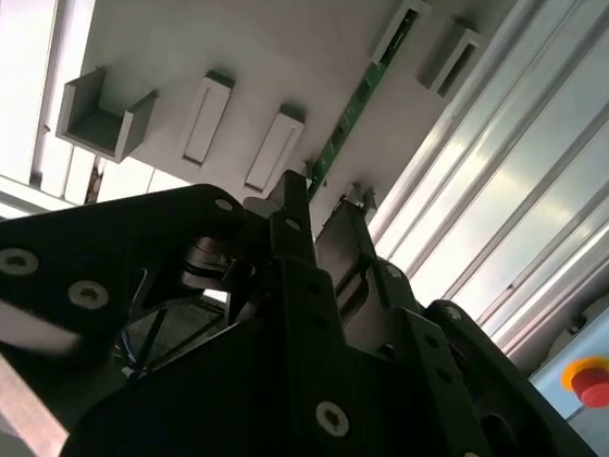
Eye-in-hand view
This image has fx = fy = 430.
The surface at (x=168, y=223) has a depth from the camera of 9.6 centimetres.
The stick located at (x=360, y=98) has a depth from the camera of 25.1 centimetres.
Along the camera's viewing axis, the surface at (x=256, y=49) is 24.6 centimetres out.
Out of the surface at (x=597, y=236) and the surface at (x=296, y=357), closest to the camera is the surface at (x=296, y=357).
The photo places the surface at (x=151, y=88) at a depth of 25.9 centimetres.
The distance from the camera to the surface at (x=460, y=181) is 29.5 centimetres.
